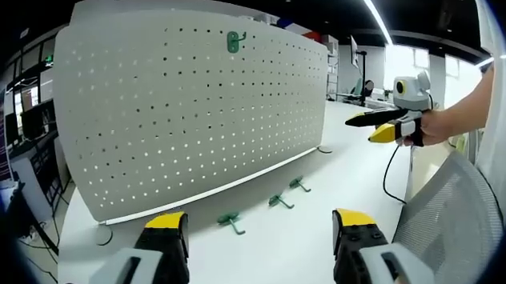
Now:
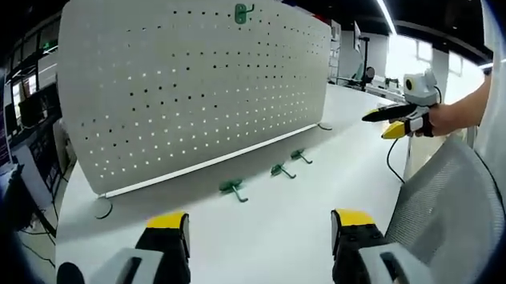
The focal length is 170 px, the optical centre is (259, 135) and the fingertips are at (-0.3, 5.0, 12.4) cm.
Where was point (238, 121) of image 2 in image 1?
[236, 151]
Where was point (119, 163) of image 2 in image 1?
[118, 194]
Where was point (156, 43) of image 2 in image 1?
[150, 65]
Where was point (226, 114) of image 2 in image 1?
[224, 145]
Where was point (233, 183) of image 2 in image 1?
[230, 216]
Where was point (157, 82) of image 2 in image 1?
[149, 103]
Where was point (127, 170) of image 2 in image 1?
[126, 201]
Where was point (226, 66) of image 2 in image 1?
[221, 96]
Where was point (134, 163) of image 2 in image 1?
[133, 194]
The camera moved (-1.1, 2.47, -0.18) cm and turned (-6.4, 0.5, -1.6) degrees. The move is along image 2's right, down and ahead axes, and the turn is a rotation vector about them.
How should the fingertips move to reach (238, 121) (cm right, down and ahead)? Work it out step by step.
Same point in image 1: (236, 151)
Lens distortion: too large to triangulate
Depth ≈ 37.2 cm
Right of the camera ≈ -4.4 cm
Down from the camera ≈ -3.1 cm
From the fingertips = (right, down, depth) − fingertips = (-4.4, -3.1, 37.2) − (-0.3, 5.0, 12.4) = (-4.1, -8.1, 24.8) cm
If I closed now, would that point be between the fingertips? no
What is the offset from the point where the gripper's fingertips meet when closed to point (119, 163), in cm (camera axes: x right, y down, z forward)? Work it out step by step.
Same point in image 1: (118, 194)
Lens distortion: too large to triangulate
Depth ≈ 22.5 cm
Right of the camera ≈ -25.0 cm
Down from the camera ≈ 5.1 cm
From the fingertips = (right, down, depth) − fingertips = (-25.0, 5.1, 22.5) − (-0.3, 5.0, 12.4) = (-24.7, 0.1, 10.1) cm
If I closed now, would that point be between the fingertips? no
